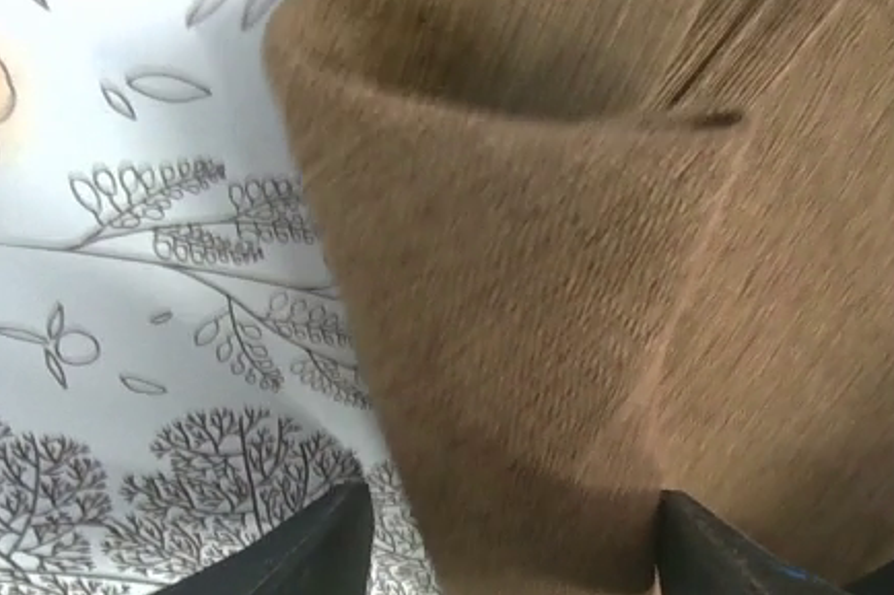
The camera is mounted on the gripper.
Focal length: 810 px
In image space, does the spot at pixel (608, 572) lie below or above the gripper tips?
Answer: Below
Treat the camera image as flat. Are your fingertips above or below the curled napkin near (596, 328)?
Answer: Below
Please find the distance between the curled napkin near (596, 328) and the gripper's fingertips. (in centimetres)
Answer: 4.7 cm
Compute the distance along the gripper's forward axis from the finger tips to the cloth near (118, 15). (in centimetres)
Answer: 1.3 cm
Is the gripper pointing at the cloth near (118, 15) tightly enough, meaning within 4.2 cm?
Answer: No
